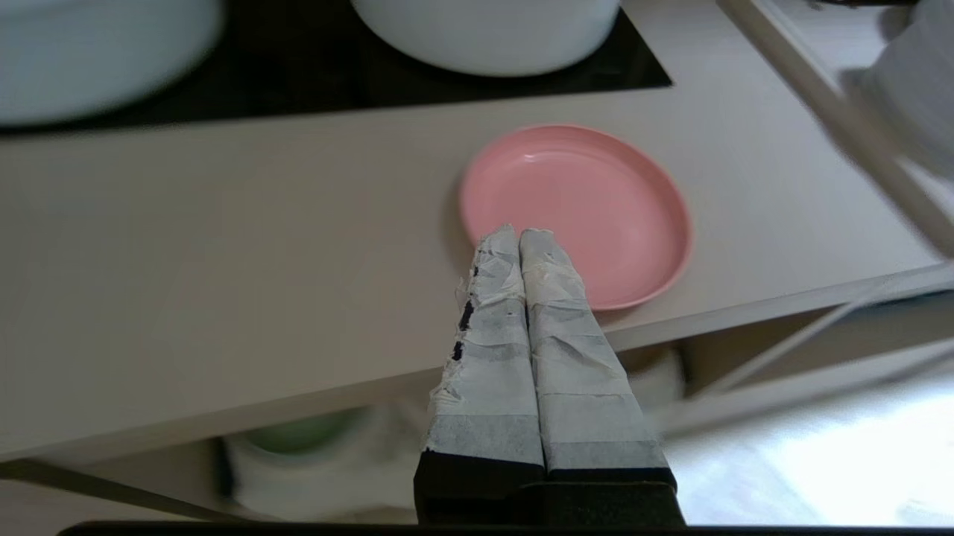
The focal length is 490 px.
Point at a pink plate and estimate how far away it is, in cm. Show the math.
Pixel: (561, 179)
Edges: (479, 154), (684, 266)
Apparent size = √((684 - 479)² + (266 - 154)²) = 234 px
Real size ≈ 19.8 cm
Distance from the camera = focal length · real size / apparent size = 490 · 19.8 / 234 = 41.5 cm
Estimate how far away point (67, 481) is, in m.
0.358
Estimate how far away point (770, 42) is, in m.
0.606
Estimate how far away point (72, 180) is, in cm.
38.9
